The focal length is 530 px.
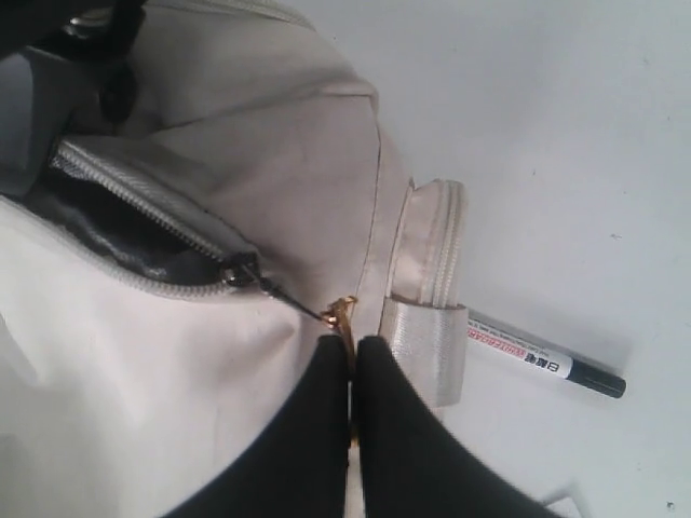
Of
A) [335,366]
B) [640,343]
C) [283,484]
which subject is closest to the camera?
[283,484]

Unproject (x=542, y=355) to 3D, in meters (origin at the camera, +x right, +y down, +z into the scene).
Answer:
(0.125, 0.076, 0.337)

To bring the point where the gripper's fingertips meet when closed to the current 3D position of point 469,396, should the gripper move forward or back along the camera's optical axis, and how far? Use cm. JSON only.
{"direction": "forward", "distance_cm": 22.9}

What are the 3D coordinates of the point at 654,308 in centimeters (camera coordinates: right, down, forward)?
(19.5, 4.6, 33.8)

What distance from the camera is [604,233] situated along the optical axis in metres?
0.346

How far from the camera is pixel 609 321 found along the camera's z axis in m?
0.341

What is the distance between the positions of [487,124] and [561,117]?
0.157 feet

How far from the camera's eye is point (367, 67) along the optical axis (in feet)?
1.245

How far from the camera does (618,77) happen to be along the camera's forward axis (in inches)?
13.92

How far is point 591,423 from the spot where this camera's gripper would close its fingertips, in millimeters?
280

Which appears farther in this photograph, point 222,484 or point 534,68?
point 534,68

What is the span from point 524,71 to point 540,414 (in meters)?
0.227

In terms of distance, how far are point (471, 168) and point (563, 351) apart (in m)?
0.132

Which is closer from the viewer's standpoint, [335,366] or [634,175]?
[335,366]

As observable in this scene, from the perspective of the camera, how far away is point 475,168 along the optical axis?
14.24 inches

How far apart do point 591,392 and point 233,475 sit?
32.7 centimetres

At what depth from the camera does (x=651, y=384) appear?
0.334m

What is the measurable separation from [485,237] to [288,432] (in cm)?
29.7

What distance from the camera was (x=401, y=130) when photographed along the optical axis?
1.219 feet

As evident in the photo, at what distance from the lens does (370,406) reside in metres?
0.088

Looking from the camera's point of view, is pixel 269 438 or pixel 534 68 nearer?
pixel 269 438

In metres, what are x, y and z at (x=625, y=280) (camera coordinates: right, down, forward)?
(0.179, 0.029, 0.342)

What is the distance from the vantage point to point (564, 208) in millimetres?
351

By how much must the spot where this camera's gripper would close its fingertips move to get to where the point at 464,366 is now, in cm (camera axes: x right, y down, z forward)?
(7.8, 5.5, 23.1)

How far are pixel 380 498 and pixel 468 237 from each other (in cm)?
30.9

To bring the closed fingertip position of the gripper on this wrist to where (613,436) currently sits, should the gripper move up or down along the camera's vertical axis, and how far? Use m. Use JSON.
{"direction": "down", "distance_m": 0.094}

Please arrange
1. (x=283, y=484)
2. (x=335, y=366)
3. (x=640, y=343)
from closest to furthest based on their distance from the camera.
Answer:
(x=283, y=484), (x=335, y=366), (x=640, y=343)
